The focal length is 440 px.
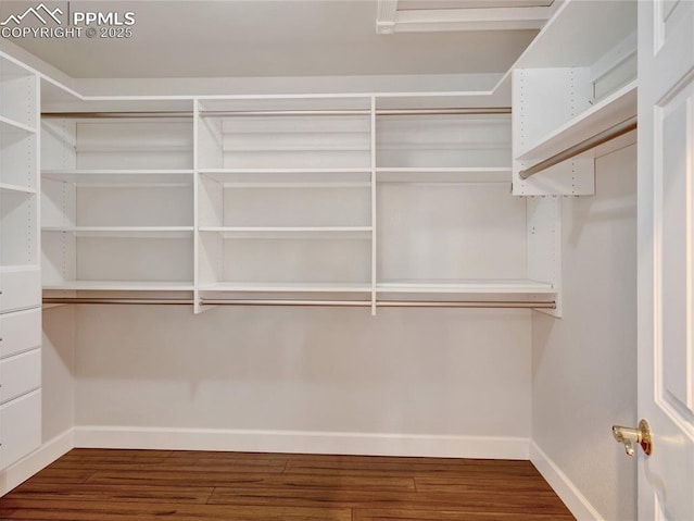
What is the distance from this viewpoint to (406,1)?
1947mm

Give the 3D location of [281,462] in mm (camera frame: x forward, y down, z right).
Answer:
(2589, 1179, -380)

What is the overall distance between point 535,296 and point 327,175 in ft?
4.41

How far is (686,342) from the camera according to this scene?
0.71 m

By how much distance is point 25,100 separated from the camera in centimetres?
208

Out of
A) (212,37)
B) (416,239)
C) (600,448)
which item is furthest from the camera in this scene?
(416,239)

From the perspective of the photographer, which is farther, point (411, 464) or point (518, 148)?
point (411, 464)

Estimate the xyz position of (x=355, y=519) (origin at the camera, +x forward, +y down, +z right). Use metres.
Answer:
(2.04, 1.19, 0.04)

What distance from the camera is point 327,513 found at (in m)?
2.09

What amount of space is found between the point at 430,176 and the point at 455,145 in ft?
1.17

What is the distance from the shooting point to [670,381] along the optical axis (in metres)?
0.76

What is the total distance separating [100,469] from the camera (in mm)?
2508

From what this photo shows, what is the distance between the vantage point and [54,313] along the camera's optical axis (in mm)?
2654

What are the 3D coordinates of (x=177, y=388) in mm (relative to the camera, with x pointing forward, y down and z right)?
(2784, 805, -1064)

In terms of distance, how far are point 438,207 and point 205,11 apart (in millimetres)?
1584

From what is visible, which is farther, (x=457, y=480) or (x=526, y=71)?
(x=457, y=480)

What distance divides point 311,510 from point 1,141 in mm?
2286

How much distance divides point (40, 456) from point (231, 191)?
1.85m

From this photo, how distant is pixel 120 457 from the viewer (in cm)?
265

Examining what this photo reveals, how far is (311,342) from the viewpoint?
2734 mm

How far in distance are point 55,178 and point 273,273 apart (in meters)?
1.37

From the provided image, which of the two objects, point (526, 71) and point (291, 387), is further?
point (291, 387)

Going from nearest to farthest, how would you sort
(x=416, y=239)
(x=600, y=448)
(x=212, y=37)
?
(x=600, y=448)
(x=212, y=37)
(x=416, y=239)
